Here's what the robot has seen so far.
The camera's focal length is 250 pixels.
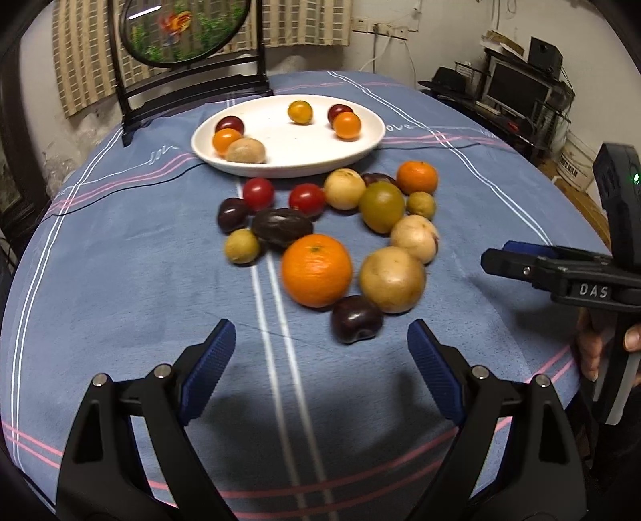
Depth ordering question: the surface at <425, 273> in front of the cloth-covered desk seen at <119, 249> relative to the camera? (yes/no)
yes
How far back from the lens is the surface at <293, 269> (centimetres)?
14.2 cm
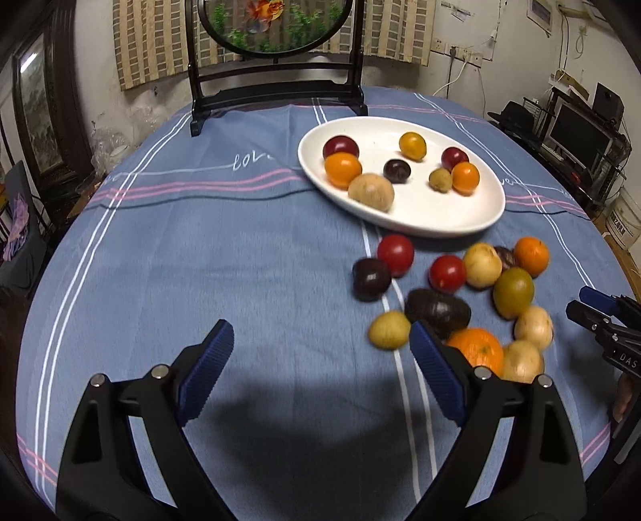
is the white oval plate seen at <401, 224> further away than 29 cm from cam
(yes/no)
no
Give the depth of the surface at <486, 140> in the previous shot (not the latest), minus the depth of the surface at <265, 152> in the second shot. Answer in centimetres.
6.4 cm
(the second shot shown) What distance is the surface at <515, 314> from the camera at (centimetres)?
15.0 cm
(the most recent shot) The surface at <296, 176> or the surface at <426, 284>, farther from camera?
the surface at <296, 176>
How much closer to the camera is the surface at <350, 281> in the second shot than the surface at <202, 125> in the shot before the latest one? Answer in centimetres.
10.2 cm
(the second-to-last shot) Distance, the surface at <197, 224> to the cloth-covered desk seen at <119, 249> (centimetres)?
9.3 cm
